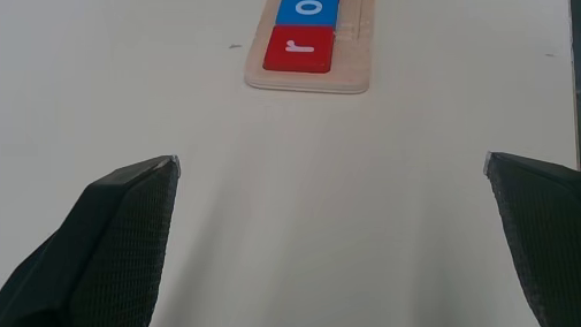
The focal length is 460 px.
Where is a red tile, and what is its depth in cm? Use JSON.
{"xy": [297, 47], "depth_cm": 23.5}
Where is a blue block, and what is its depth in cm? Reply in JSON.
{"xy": [302, 9], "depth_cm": 25.6}
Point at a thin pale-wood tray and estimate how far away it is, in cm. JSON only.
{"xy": [348, 78], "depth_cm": 22.1}
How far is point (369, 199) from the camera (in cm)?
18.3
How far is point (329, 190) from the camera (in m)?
0.19
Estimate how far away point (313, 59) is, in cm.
22.7
